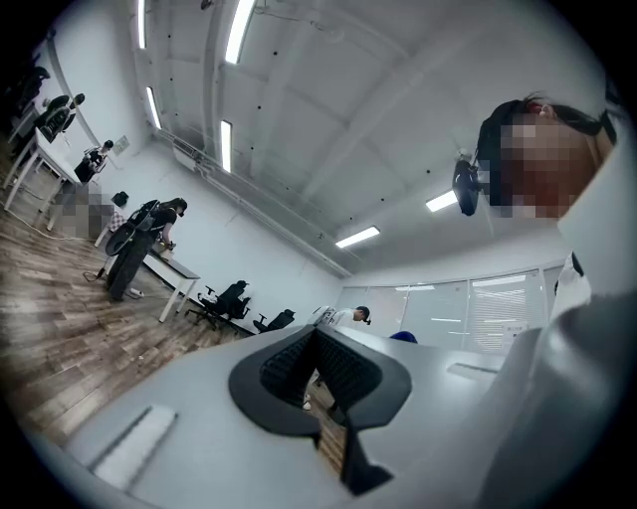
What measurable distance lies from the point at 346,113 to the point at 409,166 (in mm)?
1390

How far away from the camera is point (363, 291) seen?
3.746m

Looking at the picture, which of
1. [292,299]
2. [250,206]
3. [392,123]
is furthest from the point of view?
[292,299]

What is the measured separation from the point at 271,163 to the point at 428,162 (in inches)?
133.71

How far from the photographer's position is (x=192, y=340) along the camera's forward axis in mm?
1587

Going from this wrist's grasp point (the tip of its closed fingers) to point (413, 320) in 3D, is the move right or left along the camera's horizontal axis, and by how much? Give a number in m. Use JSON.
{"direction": "right", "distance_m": 1.706}

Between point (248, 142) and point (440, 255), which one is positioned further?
point (248, 142)

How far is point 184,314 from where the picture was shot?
7.044 ft

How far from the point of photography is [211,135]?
2767mm

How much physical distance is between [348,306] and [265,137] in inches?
182.22

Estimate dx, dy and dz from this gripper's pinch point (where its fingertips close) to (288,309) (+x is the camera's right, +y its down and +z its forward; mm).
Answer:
(-686, 1484, 3678)

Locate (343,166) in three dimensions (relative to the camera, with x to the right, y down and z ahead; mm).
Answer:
(613, -1744, 2793)

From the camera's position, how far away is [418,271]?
2.649 meters

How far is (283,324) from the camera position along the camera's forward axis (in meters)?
3.373

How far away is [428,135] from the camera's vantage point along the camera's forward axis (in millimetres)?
1607

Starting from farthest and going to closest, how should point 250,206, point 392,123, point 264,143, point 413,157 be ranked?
point 250,206, point 264,143, point 413,157, point 392,123

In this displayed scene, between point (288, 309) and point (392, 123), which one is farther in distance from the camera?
point (288, 309)

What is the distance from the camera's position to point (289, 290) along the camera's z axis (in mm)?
4111

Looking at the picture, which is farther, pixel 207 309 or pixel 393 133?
pixel 207 309

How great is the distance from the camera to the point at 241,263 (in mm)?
3711

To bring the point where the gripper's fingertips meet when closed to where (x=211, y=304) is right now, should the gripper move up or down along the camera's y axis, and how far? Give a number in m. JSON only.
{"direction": "down", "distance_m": 0.946}

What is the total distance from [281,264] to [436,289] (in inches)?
145.37

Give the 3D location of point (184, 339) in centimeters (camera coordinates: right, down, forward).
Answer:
(-173.1, 118.2, 146.6)

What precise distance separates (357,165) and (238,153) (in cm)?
308.9

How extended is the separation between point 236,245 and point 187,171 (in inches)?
113.84

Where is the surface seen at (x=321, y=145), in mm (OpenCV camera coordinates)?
(160, -2083, 2580)

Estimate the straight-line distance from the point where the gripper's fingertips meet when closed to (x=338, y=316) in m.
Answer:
1.918
